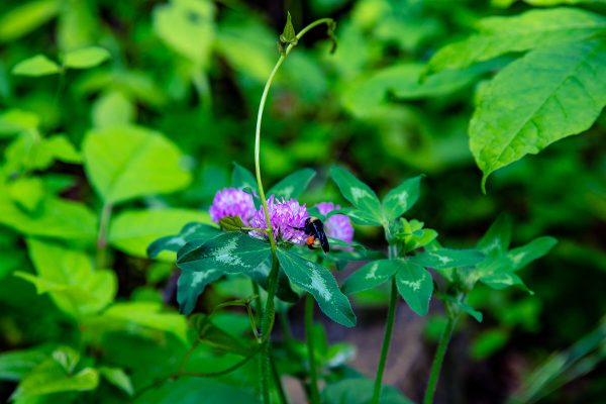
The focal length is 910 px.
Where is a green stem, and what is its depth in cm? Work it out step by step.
Location: (103, 234)
Edges: (100, 268), (106, 202)
Span in pixels = √((106 − 100)² + (268 − 202)²) = 66 px
Real span ≈ 4.3 cm
Distance from the camera = focal length × real span / span in pixels = 910 × 4.3 / 66 = 59.3 cm
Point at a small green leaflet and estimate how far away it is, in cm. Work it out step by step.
Location: (318, 286)
Edges: (279, 249), (355, 323)
Span in pixels = √((355 − 279)² + (323 − 249)²) = 106 px
Real span ≈ 4.4 cm
Distance from the camera = focal length × real span / span in pixels = 910 × 4.4 / 106 = 37.8 cm
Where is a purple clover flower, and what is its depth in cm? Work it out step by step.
Location: (282, 220)
Edges: (251, 218), (304, 221)
Span in pixels = √((304 − 251)² + (221 − 218)²) = 53 px
Real span ≈ 2.2 cm
Distance from the camera = focal length × real span / span in pixels = 910 × 2.2 / 53 = 37.8 cm
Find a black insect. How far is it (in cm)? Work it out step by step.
Location: (315, 233)
Edges: (307, 218), (325, 251)
Span in pixels = √((325 − 307)² + (251 − 218)²) = 38 px
Real span ≈ 1.6 cm
Distance from the camera = focal length × real span / span in pixels = 910 × 1.6 / 38 = 38.3 cm
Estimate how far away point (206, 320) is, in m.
0.44
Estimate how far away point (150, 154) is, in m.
0.65
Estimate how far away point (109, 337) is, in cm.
53.8
